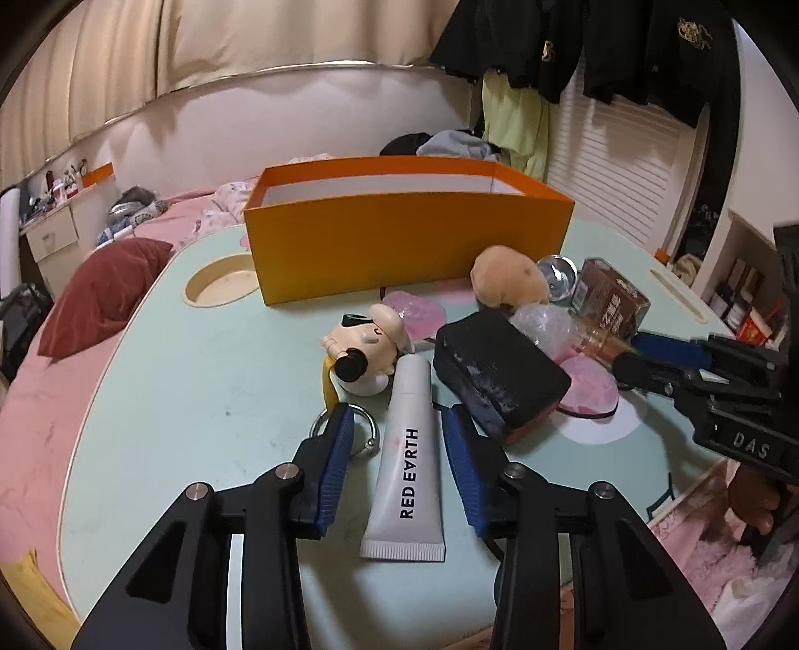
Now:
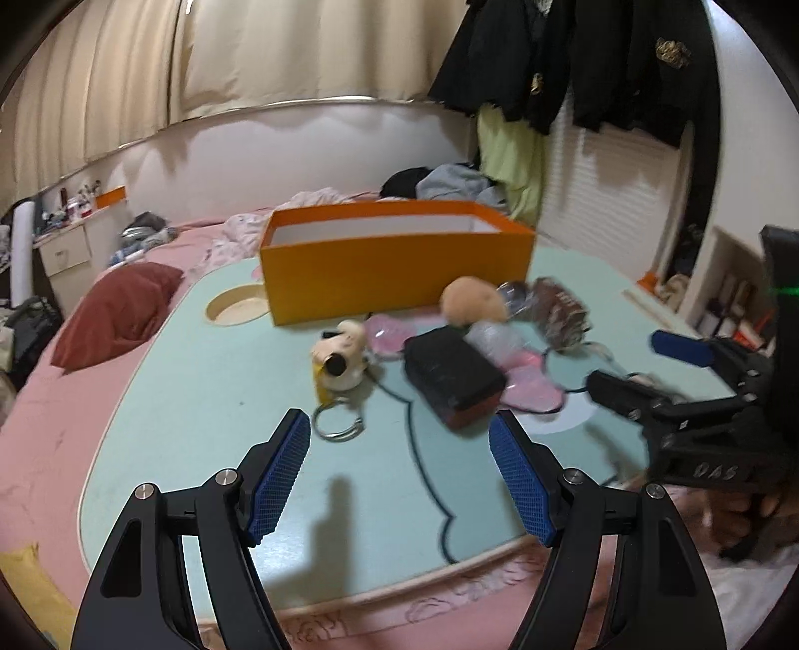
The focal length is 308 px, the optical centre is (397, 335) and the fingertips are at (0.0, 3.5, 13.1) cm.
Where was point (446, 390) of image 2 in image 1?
[497, 392]
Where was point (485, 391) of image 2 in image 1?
[550, 396]
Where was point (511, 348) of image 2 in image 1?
[564, 337]
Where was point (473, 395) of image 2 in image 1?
[540, 400]
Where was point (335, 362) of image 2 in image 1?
[352, 362]
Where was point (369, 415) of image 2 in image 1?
[393, 426]
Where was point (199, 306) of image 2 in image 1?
[179, 283]
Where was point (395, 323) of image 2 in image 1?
[420, 304]
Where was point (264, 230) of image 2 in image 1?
[253, 190]
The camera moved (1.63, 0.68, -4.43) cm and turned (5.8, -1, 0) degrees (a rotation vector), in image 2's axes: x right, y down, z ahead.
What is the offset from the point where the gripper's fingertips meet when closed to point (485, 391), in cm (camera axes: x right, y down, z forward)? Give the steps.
Same point in image 1: (550, 396)
Lens distortion: too large to triangulate
Depth: about 14.9 cm
Right of the camera: about 4.4 cm
Down from the camera: about 2.8 cm
From the fingertips = (right, down, depth) - fingertips = (4.4, 2.8, 14.9) - (0.0, 3.5, 13.1) = (4.4, -0.7, 1.8) cm
Between the fingers? no
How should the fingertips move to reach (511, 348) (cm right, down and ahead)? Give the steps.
Same point in image 1: (564, 337)
Lens distortion: too large to triangulate
Depth: about 18.2 cm
Right of the camera: about 7.1 cm
Down from the camera: about 0.8 cm
From the fingertips = (right, down, depth) - fingertips = (7.1, 0.8, 18.2) - (0.0, 3.5, 13.1) = (7.1, -2.7, 5.1) cm
Between the fingers? no
